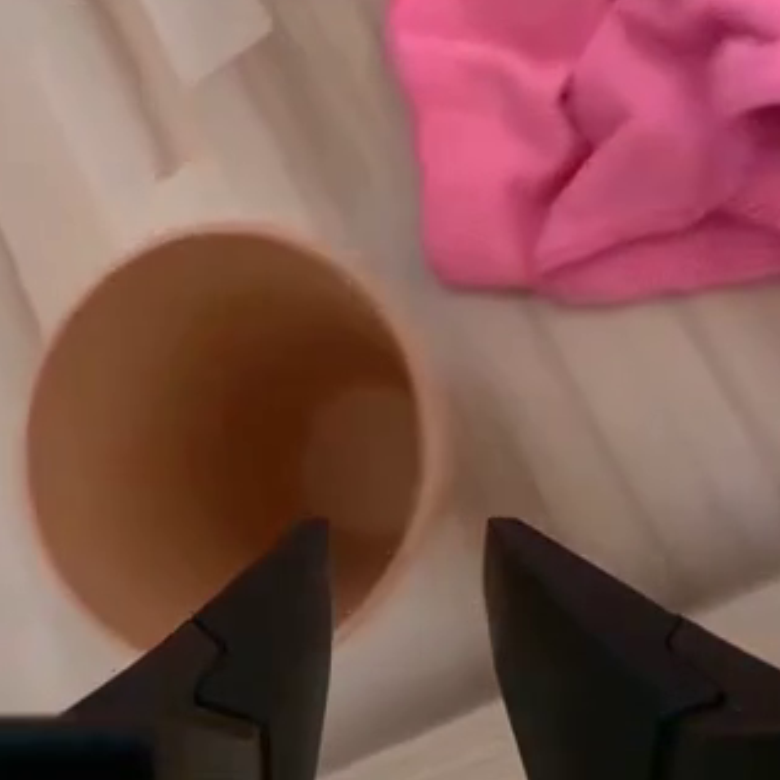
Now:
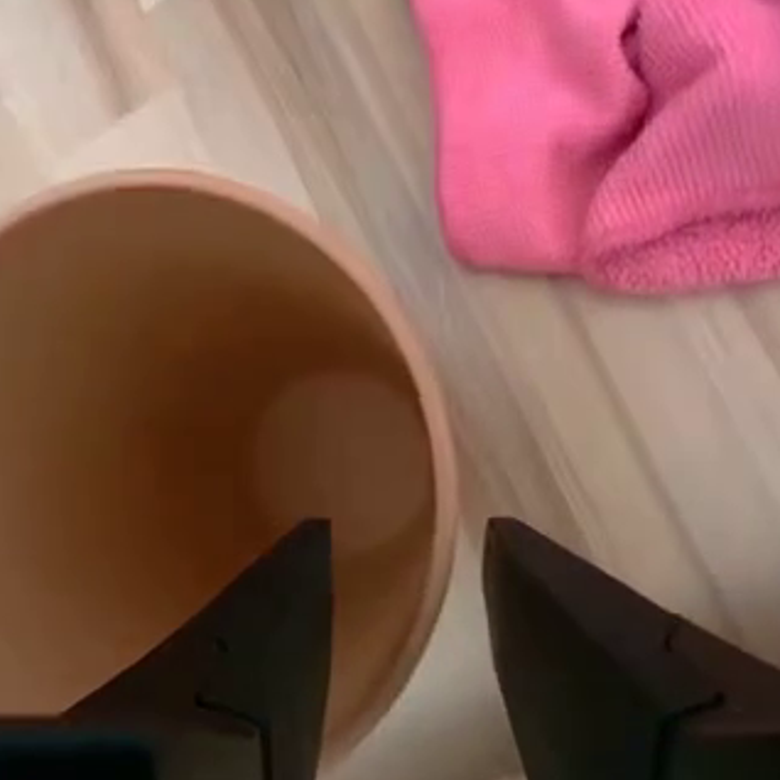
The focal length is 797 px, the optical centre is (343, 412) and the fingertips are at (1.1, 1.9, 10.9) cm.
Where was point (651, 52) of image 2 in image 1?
[582, 112]
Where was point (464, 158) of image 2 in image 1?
[442, 198]
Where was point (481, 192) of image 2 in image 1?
[456, 225]
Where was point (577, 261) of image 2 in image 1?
[531, 277]
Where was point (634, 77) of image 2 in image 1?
[571, 131]
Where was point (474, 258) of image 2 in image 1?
[452, 279]
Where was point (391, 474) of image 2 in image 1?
[397, 466]
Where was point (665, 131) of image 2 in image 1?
[594, 171]
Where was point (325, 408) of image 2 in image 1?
[347, 413]
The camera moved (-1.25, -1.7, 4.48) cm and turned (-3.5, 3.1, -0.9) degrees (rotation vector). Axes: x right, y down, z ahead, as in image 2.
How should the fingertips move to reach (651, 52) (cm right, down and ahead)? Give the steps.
Match in image 1: (582, 112)
Lens distortion: small
With the camera's turn undone = (582, 112) rotated by (3.5, -3.1, 0.9) degrees = (546, 64)
Disparity in x = 546 - 651 = -105 px
Pixels from centre = 546 - 343 = 203 px
Depth = (focal length × move right - pixels from centre × move ahead) / disparity = (797 × (-1.25) - 203 × 4.48) / (-105) = (-996.25 - 909.44) / (-105) = -1905.69 / (-105) = 18.1 cm
Right of the camera ≈ 7.1 cm
Down from the camera ≈ -8.3 cm
Offset = (right, down, depth) - fingertips = (7.1, -8.3, 18.1) - (1.1, 1.9, 10.9) = (6.0, -10.2, 7.2) cm
If I closed now, would that point be between the fingertips? no
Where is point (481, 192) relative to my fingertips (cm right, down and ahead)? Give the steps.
Match in image 1: (456, 225)
Lens distortion: small
With the camera's turn undone = (456, 225) rotated by (3.5, -3.1, 0.9) degrees = (417, 176)
Disparity in x = 417 - 481 = -64 px
Pixels from centre = 417 - 343 = 74 px
Depth = (focal length × move right - pixels from centre × move ahead) / disparity = (797 × (-1.25) - 74 × 4.48) / (-64) = (-996.25 - 331.52) / (-64) = -1327.77 / (-64) = 20.7 cm
Right of the camera = (x - centre x) × depth / focal length = (481 - 343) × 20.7 / 797 = 3.6 cm
Down from the camera = (y - centre y) × depth / focal length = (192 - 412) × 20.7 / 797 = -5.7 cm
Offset = (right, down, depth) - fingertips = (3.6, -5.7, 20.7) - (1.1, 1.9, 10.9) = (2.5, -7.6, 9.8) cm
If I closed now, would that point be between the fingertips? no
